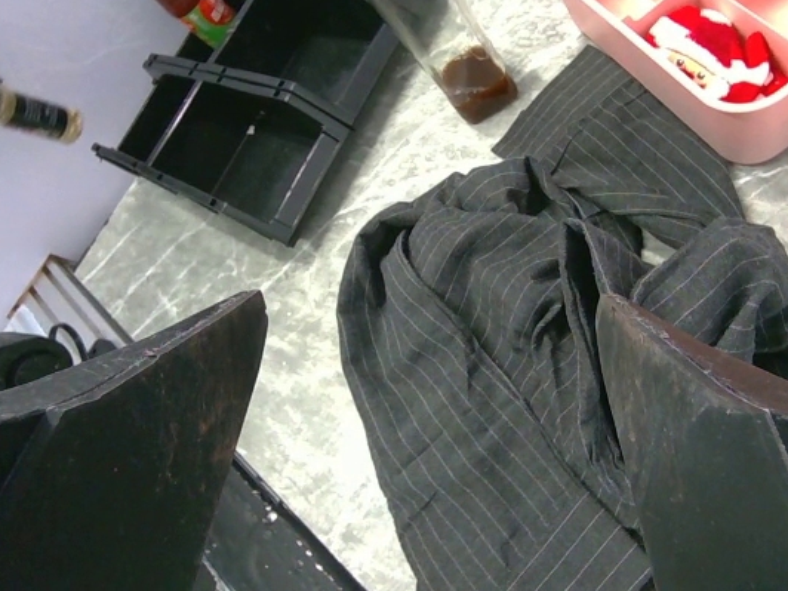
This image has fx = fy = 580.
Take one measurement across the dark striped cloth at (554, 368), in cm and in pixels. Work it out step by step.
Physical size ≈ 26.7 cm
Edges: (388, 502), (742, 219)
Size in the image = √((742 - 388)² + (502 - 219)²) = 453 px
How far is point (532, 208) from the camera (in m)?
0.400
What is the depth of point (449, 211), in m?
0.415
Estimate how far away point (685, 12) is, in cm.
38.2
